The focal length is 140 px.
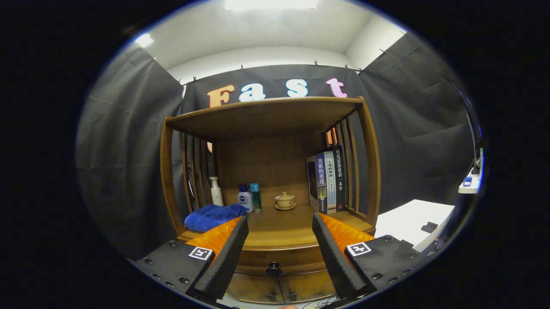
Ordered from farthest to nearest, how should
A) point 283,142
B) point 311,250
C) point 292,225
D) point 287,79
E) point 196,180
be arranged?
point 287,79 > point 283,142 > point 196,180 > point 292,225 > point 311,250

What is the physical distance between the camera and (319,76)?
116.3 centimetres

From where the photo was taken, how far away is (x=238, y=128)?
0.471m

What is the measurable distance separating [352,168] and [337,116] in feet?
0.664

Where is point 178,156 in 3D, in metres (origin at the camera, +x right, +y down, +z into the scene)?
(-0.868, -0.034, 0.991)

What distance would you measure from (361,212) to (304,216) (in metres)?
0.202

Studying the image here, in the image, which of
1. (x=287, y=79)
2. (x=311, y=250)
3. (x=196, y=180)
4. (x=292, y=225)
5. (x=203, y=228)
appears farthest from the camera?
(x=287, y=79)

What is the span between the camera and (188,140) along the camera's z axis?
42.8 centimetres

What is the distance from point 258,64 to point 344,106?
4.725 ft

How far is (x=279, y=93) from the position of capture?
45.98 inches

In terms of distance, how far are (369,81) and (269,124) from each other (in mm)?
1469

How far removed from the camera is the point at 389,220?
43.5cm

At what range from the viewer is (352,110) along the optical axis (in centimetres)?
36.2

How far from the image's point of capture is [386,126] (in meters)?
1.005

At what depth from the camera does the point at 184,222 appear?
12.06 inches

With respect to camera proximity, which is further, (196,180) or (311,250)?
(196,180)

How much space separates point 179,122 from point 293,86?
1178mm

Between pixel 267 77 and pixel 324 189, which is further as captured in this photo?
pixel 267 77

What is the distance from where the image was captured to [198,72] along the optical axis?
3.838 ft

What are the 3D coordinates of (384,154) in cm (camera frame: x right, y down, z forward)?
(95.3, -6.2, 101.6)

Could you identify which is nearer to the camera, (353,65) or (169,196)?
(169,196)

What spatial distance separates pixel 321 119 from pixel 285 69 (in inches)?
47.42

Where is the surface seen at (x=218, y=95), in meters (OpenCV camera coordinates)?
(-0.602, -0.743, 1.163)
